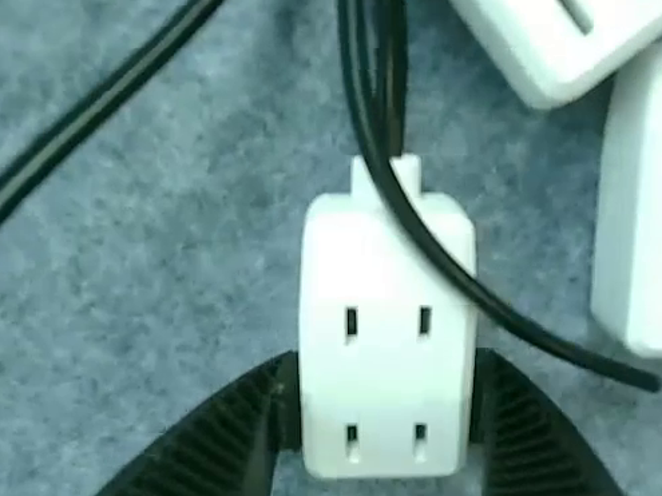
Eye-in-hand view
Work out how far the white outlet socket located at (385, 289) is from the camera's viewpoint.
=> 4.2in
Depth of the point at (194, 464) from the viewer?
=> 3.7in
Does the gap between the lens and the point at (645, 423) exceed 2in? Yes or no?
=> yes
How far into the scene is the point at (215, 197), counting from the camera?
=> 4.8in
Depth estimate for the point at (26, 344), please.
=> 5.2in
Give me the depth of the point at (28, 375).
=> 5.3in
